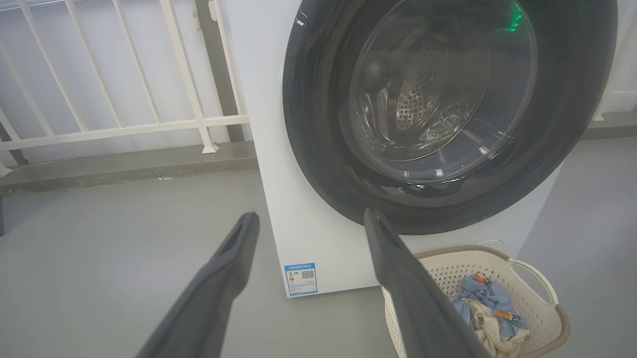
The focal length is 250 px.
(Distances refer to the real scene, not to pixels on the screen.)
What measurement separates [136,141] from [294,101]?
1.361 metres

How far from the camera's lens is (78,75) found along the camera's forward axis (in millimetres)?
1068

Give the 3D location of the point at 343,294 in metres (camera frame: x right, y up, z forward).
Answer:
(0.064, -0.291, 0.601)

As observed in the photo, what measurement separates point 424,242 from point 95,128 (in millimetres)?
1527

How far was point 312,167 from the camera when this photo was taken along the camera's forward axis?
1.280 feet

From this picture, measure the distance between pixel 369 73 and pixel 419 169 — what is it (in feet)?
0.692

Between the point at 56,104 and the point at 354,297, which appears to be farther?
the point at 56,104

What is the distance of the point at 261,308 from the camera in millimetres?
585

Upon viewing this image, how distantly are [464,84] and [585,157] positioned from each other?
4.384ft

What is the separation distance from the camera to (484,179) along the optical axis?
17.12 inches

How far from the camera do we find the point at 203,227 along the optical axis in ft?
2.859

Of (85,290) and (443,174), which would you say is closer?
(443,174)

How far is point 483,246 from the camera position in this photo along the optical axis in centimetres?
52.7

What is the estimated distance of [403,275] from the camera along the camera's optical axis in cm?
7.1

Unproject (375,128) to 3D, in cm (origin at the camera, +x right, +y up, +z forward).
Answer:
(9.9, 8.7, 43.3)

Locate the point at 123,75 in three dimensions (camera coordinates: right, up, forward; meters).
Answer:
(-0.876, 0.466, 1.098)

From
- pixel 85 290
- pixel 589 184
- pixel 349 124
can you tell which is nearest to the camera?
pixel 349 124

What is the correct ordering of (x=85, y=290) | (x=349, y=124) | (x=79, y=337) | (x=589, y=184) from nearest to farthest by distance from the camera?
(x=349, y=124) → (x=79, y=337) → (x=85, y=290) → (x=589, y=184)

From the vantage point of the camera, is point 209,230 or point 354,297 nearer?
point 354,297

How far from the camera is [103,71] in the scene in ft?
3.543

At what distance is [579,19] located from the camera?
0.314 meters

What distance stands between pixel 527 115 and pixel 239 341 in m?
0.703

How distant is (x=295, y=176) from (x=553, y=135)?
0.432 meters
